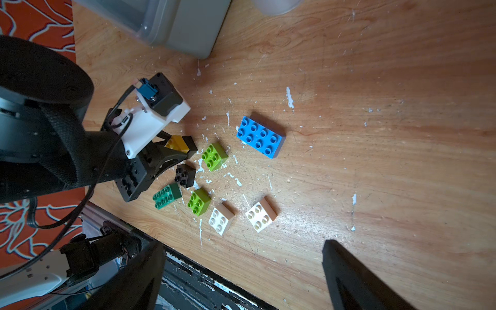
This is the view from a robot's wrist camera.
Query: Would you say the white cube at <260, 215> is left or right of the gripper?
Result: right
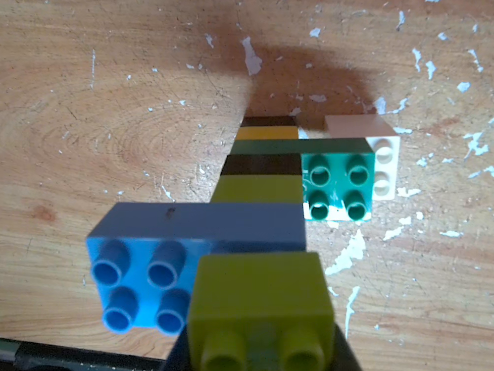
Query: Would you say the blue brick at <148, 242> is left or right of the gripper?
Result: left
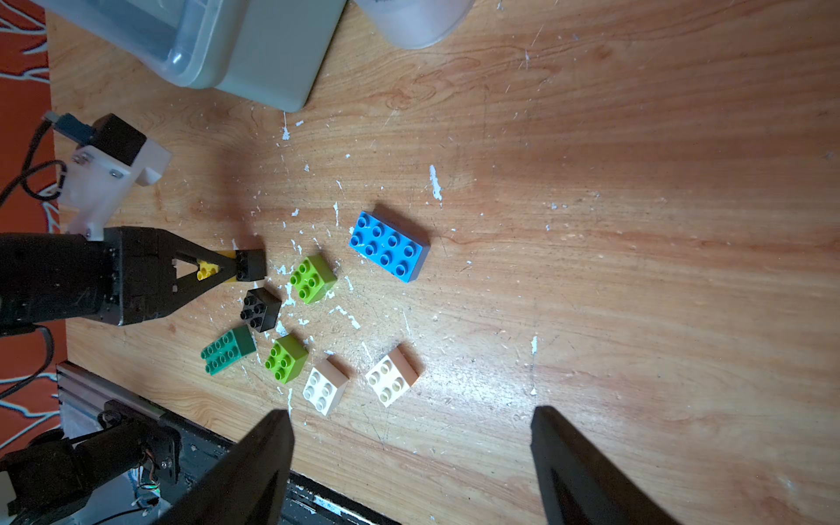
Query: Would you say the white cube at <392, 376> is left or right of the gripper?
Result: left
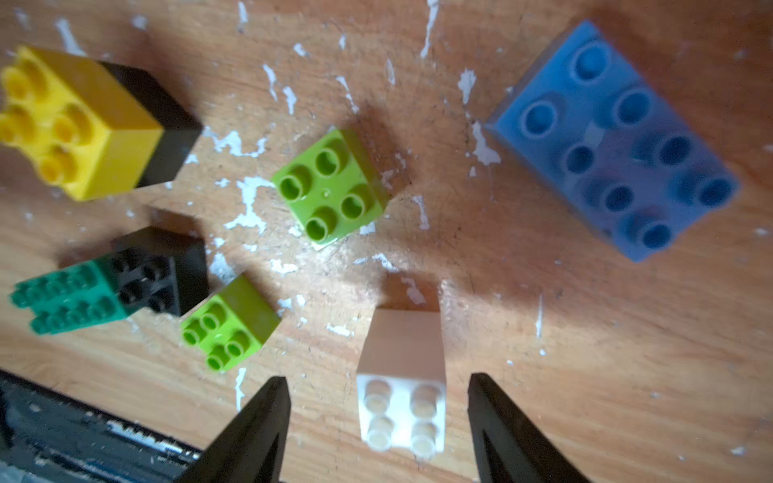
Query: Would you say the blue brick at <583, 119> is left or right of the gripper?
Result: right
